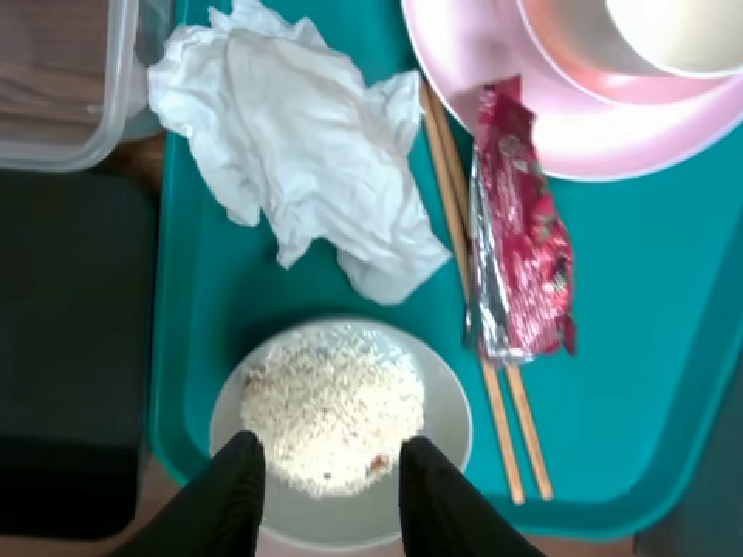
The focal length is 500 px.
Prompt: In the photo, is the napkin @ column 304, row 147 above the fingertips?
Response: yes

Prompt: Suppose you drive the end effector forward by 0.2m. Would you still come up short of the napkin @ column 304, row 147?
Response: no

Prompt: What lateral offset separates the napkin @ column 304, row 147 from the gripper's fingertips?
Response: 0.011m to the left

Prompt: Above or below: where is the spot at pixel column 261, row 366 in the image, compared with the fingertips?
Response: above

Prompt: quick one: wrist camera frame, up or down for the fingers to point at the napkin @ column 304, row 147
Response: up

